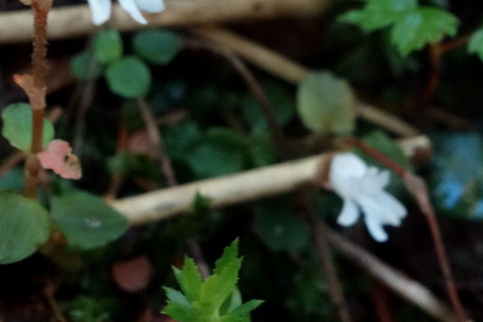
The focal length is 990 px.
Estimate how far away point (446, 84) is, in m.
0.103
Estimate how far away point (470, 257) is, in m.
0.089
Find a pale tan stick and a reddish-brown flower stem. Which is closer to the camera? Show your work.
Pale tan stick: at (296, 74), depth ≈ 10.0 cm
Reddish-brown flower stem: at (40, 68), depth ≈ 7.0 cm
Comparison: 7.0 < 10.0
Answer: reddish-brown flower stem
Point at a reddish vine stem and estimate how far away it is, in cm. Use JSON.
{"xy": [431, 221], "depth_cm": 8.3}
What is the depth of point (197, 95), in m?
0.099
